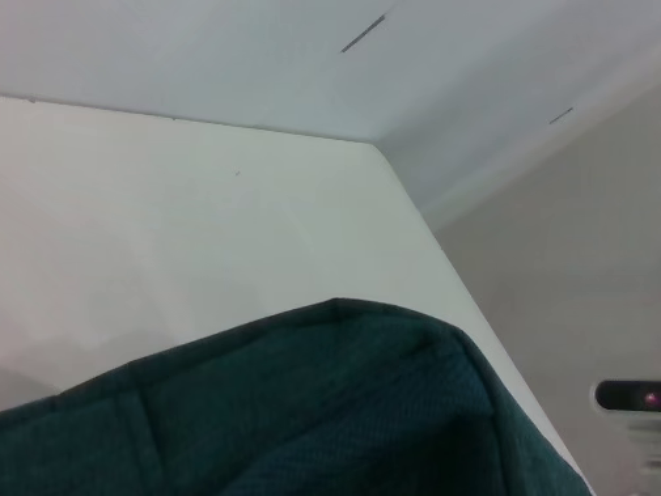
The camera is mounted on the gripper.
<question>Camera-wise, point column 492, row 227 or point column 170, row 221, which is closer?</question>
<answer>point column 170, row 221</answer>
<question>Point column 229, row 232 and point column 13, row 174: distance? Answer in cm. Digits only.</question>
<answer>17.5</answer>
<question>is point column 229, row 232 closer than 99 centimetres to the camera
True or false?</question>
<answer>True.</answer>
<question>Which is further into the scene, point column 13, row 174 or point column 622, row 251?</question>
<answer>point column 622, row 251</answer>
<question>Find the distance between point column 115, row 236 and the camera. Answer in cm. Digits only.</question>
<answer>46.4</answer>
